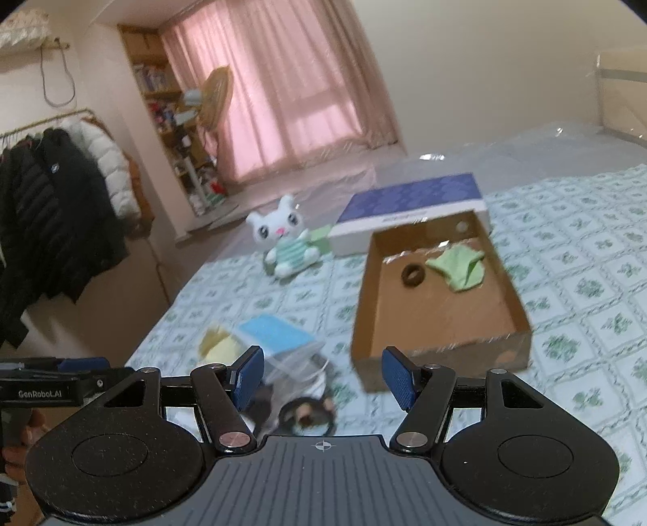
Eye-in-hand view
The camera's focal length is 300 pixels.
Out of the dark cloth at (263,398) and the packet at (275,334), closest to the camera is the dark cloth.
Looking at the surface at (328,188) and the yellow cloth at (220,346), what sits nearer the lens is the yellow cloth at (220,346).
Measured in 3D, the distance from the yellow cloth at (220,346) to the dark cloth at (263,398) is 19.0 cm.
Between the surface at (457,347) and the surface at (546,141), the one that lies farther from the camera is the surface at (546,141).
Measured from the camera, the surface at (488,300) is 40.3 cm away.
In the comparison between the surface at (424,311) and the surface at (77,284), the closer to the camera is the surface at (424,311).
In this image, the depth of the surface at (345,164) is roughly 172.2 cm.
